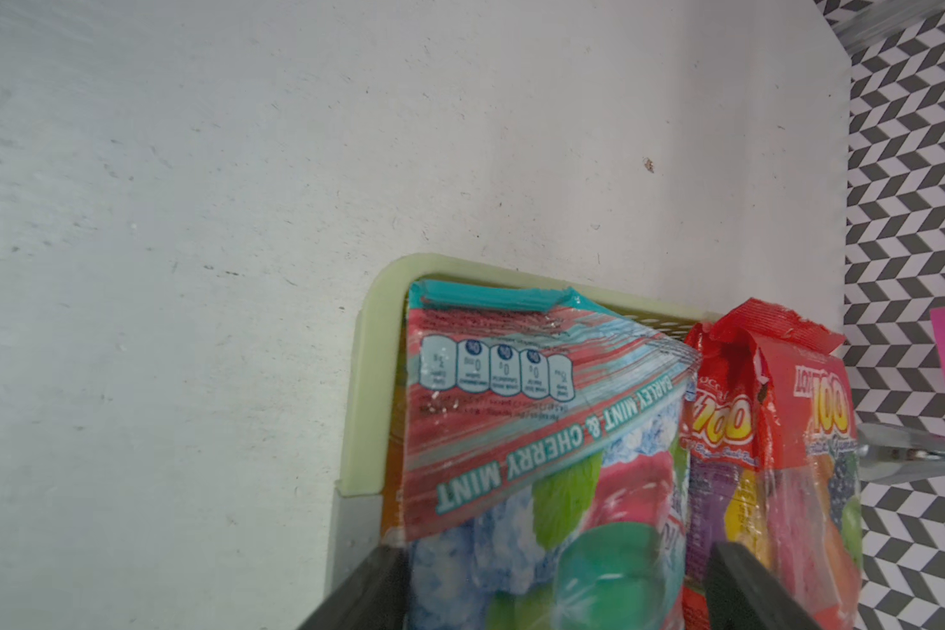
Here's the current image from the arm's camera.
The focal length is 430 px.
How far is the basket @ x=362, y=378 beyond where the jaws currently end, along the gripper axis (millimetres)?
33 mm
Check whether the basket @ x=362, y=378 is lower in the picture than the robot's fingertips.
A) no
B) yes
A) no
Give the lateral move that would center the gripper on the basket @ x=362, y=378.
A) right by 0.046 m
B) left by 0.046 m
B) left by 0.046 m
